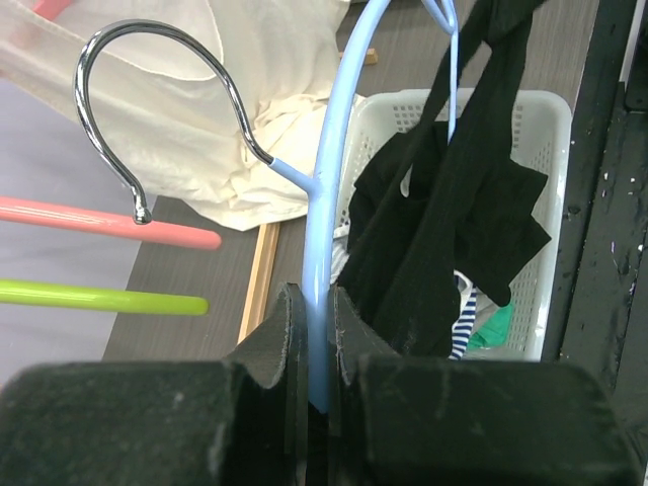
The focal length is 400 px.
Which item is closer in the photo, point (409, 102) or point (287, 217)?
point (409, 102)

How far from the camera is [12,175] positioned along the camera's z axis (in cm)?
57.8

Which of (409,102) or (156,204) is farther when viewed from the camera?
(156,204)

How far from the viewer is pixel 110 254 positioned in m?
0.749

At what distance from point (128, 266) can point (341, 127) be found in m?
0.759

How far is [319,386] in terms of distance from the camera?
109 mm

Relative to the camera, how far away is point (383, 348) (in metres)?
0.087

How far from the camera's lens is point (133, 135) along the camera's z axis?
0.508 m

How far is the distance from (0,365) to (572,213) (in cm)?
87.3

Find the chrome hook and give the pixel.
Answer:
(83, 76)

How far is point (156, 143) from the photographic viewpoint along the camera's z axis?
53.6cm

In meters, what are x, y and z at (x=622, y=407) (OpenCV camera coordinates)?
(0.335, 0.183, 0.443)

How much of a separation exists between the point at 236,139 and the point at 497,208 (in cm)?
41.9

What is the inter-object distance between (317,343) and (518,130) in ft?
1.610

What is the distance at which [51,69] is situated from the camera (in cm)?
40.0

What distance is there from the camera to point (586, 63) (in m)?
0.548

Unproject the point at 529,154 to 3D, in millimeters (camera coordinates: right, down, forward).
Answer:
(267, -118, 515)

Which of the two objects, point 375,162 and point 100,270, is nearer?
point 375,162
